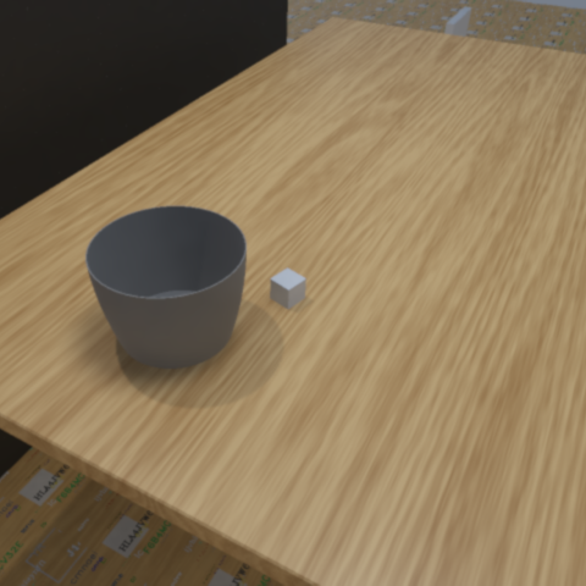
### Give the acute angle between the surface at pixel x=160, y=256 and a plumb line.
Approximately 10°

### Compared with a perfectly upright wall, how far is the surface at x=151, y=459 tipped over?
Approximately 90°

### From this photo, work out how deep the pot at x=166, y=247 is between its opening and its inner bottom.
Approximately 11.1 cm

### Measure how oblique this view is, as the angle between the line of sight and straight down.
Approximately 51°

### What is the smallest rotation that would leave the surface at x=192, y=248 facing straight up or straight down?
Approximately 81°

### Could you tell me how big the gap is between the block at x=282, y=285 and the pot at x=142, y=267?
Approximately 4.7 cm

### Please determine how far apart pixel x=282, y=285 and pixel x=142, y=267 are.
Approximately 17.0 cm

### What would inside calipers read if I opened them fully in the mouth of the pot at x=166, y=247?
Approximately 16.5 cm

